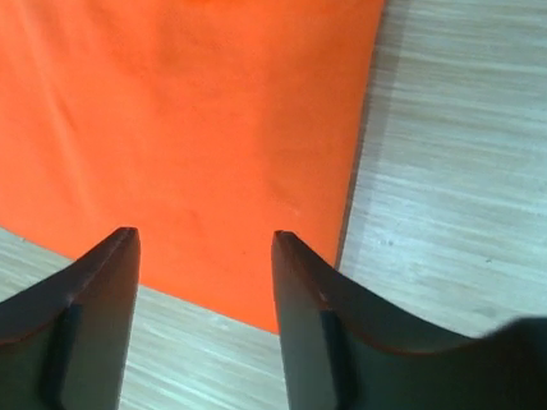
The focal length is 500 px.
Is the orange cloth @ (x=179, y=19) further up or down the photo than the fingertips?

up

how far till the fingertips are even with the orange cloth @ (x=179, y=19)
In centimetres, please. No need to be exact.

11

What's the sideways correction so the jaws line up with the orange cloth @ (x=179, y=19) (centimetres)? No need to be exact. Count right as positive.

-1

